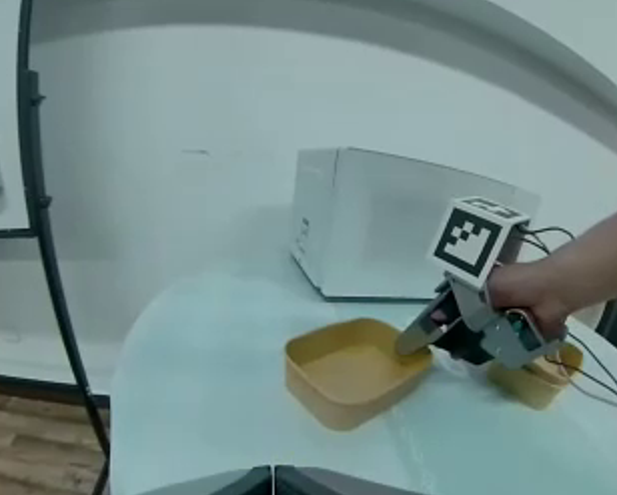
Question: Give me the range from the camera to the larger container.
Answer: Approximately 34 centimetres.

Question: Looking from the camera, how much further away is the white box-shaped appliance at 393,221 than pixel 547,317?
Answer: Approximately 27 centimetres.

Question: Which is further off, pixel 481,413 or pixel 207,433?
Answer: Pixel 481,413.

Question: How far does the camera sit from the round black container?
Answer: There isn't a round black container in this view.

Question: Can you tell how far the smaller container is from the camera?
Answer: Approximately 31 centimetres.

